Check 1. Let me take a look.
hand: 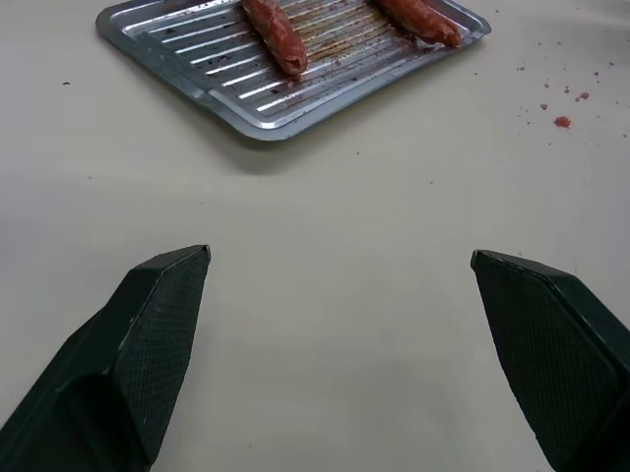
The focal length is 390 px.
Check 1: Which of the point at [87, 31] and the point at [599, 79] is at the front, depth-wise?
The point at [87, 31].

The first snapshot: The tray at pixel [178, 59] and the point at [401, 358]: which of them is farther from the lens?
The tray at pixel [178, 59].

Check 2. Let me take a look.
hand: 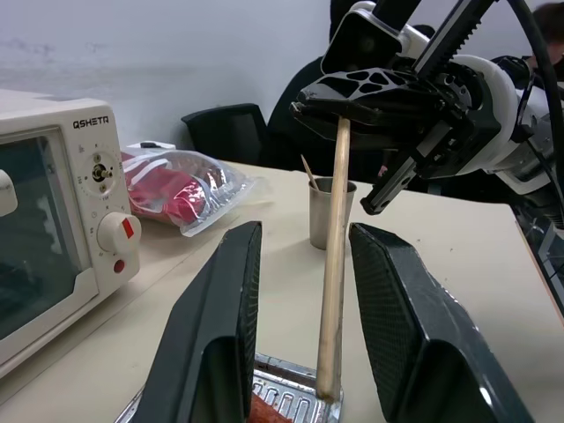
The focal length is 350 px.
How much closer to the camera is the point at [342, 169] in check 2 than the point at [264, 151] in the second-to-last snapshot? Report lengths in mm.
58mm.

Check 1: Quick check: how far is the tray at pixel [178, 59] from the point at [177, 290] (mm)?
164mm.

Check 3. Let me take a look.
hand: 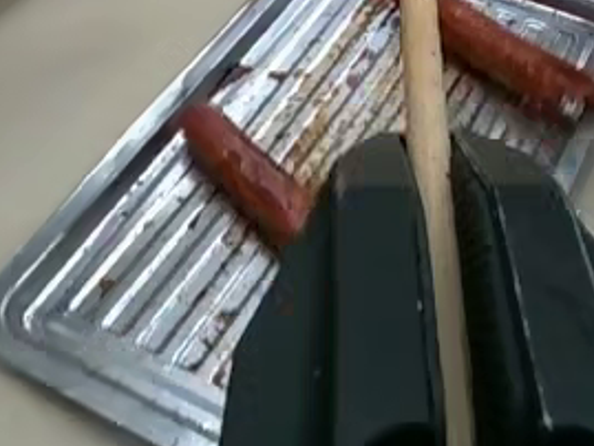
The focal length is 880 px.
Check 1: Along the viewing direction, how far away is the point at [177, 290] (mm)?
78mm.

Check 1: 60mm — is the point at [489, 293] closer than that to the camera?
No.

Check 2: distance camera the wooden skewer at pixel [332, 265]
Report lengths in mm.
90mm.

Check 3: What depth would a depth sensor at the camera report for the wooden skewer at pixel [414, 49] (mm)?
109mm.

